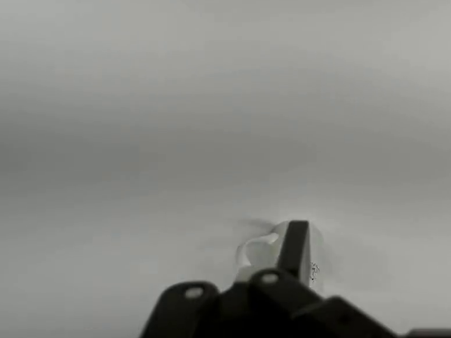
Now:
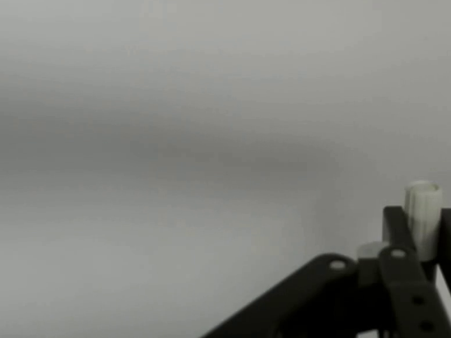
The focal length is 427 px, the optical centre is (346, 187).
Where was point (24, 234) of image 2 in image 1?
[233, 145]
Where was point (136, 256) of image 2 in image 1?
[299, 157]
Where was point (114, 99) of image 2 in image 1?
[311, 71]
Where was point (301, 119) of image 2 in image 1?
[408, 83]
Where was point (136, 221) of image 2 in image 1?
[305, 136]
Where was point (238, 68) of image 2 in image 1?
[382, 58]
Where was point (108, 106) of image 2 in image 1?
[306, 74]
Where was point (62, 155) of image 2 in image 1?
[272, 100]
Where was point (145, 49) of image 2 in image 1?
[335, 47]
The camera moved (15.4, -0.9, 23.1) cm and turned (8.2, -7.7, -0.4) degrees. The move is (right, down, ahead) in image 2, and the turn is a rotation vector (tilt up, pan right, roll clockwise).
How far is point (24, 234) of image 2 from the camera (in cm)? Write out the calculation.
In image 1: (233, 145)
Lens distortion: small
With the camera's turn undone = (233, 145) rotated by (-8.2, 7.7, 0.4) degrees = (293, 206)
Shift in x = 293 − 24 = 269 px
Pixels from centre = 293 − 346 = -53 px
Depth = (focal length × move right − pixels from centre × move ahead) ÷ shift = (427 × 15.4 − (-53) × 23.1) ÷ 269 = (6575.8 − (-1224.3)) ÷ 269 = 7800.1 ÷ 269 = 29.0 cm
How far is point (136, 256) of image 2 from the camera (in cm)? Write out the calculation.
In image 1: (299, 157)
Lens distortion: small
With the camera's turn undone = (299, 157) rotated by (-8.2, 7.7, 0.4) degrees = (357, 218)
Shift in x = 357 − 136 = 221 px
Pixels from centre = 357 − 346 = 11 px
Depth = (focal length × move right − pixels from centre × move ahead) ÷ shift = (427 × 15.4 − 11 × 23.1) ÷ 221 = (6575.8 − 254.1) ÷ 221 = 6321.7 ÷ 221 = 28.6 cm
